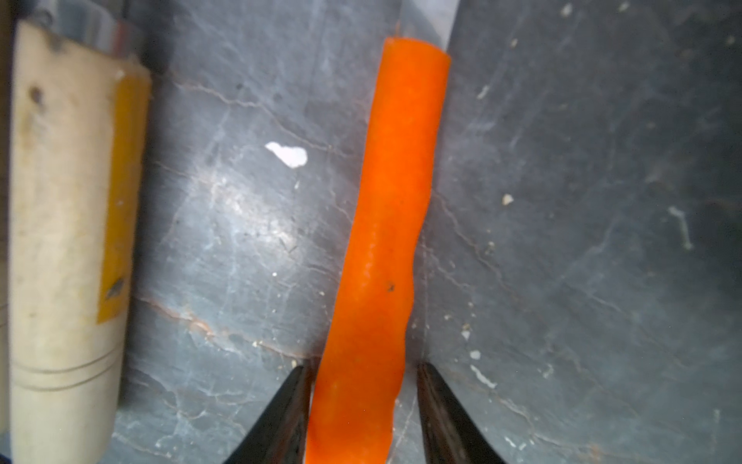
Measured horizontally, which is nearer the right border of the photo: the pale wooden handle at x=81, y=94 or the orange sickle handle at x=361, y=368?
The orange sickle handle
Looking from the bottom of the picture upward, is the pale wooden handle at x=81, y=94 seen earlier than the orange sickle handle at x=361, y=368?
No
If the orange sickle handle at x=361, y=368 were pushed straight toward the pale wooden handle at x=81, y=94, which way would it move from the camera's view, right or left?
Left
With a dark bar growing down from the image's top, would the orange sickle handle at x=361, y=368 stay uncovered longer than the pale wooden handle at x=81, y=94?
Yes
